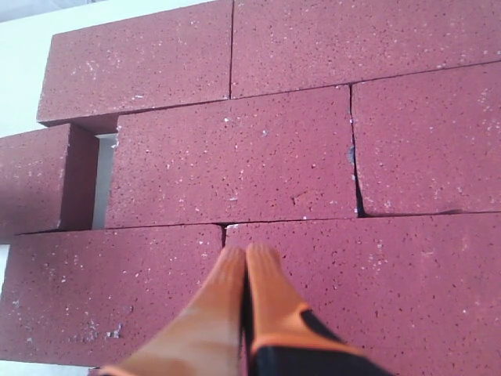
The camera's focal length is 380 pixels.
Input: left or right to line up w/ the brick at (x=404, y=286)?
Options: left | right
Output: right
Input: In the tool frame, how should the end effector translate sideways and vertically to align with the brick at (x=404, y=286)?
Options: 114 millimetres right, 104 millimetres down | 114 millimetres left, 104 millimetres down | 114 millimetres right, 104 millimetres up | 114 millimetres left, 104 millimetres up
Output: 114 millimetres right, 104 millimetres down
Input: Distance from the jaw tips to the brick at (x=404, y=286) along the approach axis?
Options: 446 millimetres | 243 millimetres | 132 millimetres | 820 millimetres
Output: 132 millimetres
